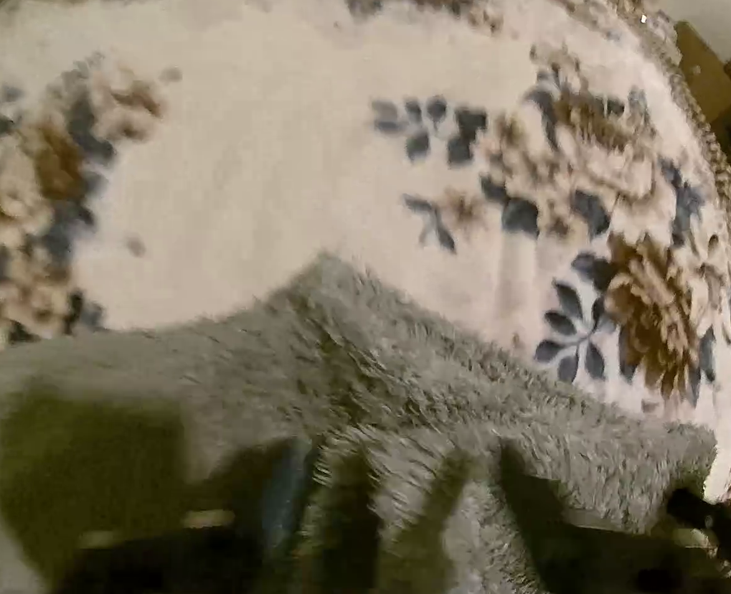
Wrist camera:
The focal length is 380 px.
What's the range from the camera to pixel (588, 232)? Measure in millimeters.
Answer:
Close to 249 millimeters.
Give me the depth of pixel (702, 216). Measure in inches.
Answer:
It's 12.9 inches away.
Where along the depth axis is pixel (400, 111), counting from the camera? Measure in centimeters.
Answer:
Looks like 23.3 centimeters.
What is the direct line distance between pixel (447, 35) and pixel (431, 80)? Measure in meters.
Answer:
Somewhere around 0.086 meters.
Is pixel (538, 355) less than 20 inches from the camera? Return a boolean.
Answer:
true
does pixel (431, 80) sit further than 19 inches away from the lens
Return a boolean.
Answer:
false
